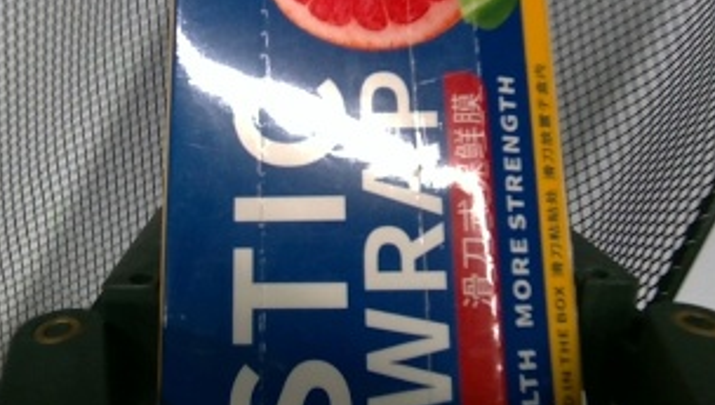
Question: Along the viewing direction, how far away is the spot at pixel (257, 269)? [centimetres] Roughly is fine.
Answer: Approx. 7 cm.

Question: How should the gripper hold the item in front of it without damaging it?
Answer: Grip it gently by its sides so the cardboard doesn't get crushed.

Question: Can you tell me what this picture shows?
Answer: A blue box of plastic wrap with white lettering, a red stripe and a picture of cut citrus fruit sits between dark gripper parts, with black-and-white mesh-like material behind it.

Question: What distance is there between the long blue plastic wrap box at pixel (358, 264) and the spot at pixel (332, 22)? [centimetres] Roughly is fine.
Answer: Approx. 4 cm.

